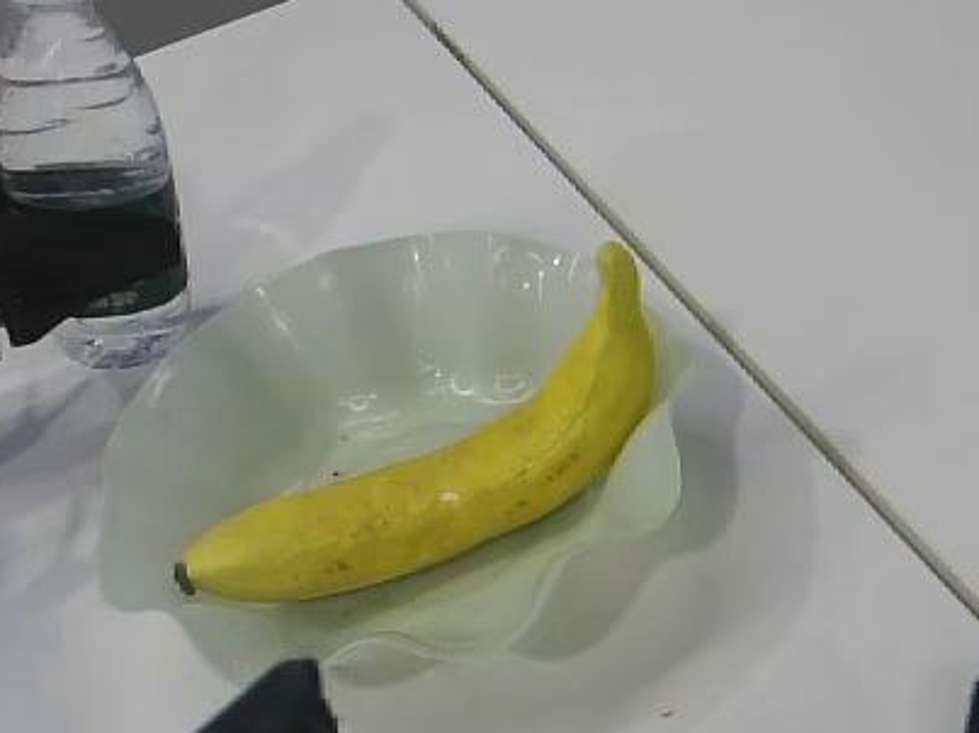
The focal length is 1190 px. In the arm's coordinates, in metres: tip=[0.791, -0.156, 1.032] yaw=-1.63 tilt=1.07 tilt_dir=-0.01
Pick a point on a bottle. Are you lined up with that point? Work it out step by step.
Bottle: pixel (86, 146)
Where the gripper would land if lowered vertically: below the picture
Gap right in the picture ≈ -0.228 m
Gap up in the picture ≈ 0.323 m
Picture right, in the arm's axes = (cos(yaw), sin(yaw)) = (cos(-1.63), sin(-1.63)) = (-0.059, -0.998)
Picture up, in the arm's axes = (-sin(yaw), cos(yaw)) = (0.998, -0.059)
Move = gap right × picture right + gap up × picture up = -0.228 × (-0.059, -0.998) + 0.323 × (0.998, -0.059) = (0.336, 0.208) m
Goal = tip + move = (0.791, -0.156) + (0.336, 0.208) = (1.127, 0.052) m
Distance to move = √(0.336² + 0.208²) = 0.395 m
Lined up (within 0.02 m)? 0.395 ≥ 0.02, so no
